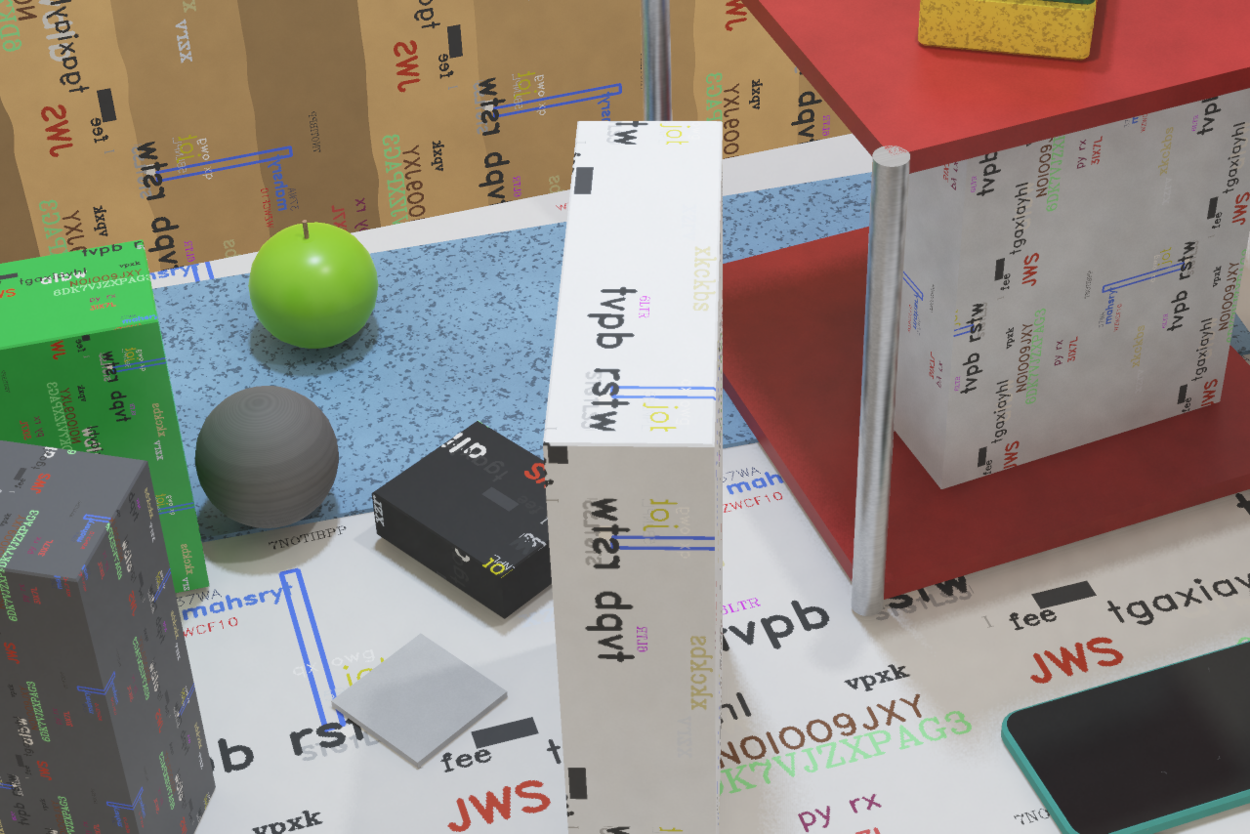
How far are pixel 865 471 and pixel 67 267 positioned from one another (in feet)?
1.163

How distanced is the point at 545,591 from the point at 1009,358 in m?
0.237

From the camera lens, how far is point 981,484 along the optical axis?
1123 millimetres

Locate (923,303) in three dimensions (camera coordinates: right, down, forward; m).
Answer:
(0.135, -0.052, 1.082)

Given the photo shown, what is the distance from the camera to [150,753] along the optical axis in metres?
0.932

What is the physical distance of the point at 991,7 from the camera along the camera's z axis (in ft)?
3.154

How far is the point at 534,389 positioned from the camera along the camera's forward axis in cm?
120.3

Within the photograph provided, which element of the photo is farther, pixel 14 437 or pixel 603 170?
pixel 14 437

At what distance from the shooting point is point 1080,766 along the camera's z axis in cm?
99.6

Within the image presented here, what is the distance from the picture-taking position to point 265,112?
1655mm

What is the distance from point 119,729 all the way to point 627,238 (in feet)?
0.882

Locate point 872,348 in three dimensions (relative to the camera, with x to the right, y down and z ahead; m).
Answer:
(0.101, -0.028, 0.976)

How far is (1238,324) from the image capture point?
1.227m

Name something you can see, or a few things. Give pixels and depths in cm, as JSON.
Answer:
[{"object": "box", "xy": [1071, 287], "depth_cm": 107.2}]

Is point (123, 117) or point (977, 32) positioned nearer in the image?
point (977, 32)

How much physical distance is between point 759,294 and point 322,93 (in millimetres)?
529

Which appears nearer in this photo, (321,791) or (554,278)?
(321,791)

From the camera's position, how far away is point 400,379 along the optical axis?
121.2 cm
